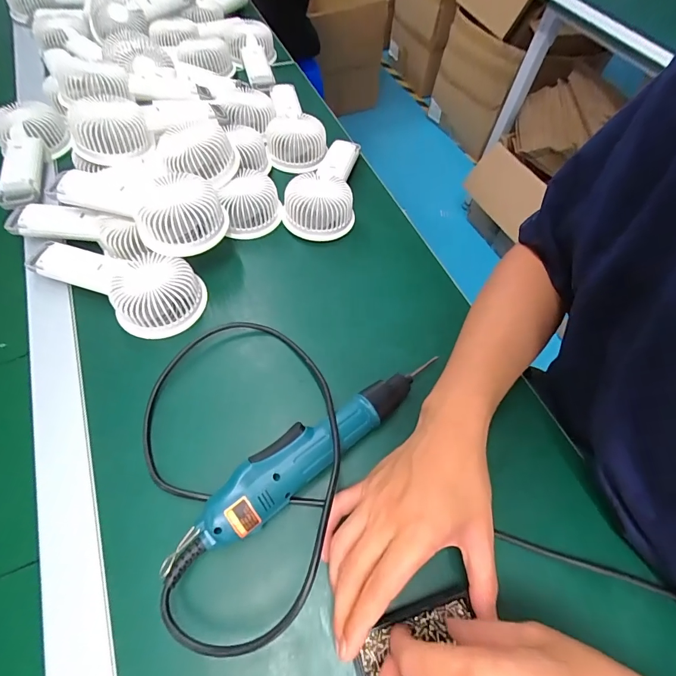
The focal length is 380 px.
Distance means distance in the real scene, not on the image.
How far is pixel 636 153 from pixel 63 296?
50.3 cm

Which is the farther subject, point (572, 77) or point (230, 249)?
point (572, 77)

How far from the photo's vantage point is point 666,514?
0.843ft

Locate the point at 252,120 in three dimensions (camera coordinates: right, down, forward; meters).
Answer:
(-0.116, -0.293, 0.507)

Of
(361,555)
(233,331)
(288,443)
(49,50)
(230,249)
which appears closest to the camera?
(361,555)

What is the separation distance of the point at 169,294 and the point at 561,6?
130.4cm

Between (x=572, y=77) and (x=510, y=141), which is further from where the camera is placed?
(x=510, y=141)

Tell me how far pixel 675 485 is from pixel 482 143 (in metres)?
1.911

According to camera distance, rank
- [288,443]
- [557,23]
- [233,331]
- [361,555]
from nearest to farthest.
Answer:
[361,555] → [288,443] → [233,331] → [557,23]

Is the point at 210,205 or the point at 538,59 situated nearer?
the point at 210,205

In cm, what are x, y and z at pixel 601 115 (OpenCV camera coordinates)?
(74.7, -62.9, 106.6)

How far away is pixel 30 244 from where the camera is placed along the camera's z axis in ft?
1.388

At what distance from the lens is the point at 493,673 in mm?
182

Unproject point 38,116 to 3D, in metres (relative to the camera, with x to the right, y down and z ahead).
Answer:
(-0.376, -0.277, 0.472)

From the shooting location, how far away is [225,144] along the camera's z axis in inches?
17.10

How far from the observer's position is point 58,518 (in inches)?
11.71

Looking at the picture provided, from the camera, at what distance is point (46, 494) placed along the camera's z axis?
306 millimetres

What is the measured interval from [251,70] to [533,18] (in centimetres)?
131.2

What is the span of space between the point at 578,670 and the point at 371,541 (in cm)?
12.4

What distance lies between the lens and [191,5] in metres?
0.625

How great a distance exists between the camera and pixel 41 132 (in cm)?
47.4

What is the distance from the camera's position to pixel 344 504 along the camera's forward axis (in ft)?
0.968

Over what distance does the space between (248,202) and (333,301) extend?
0.488 ft
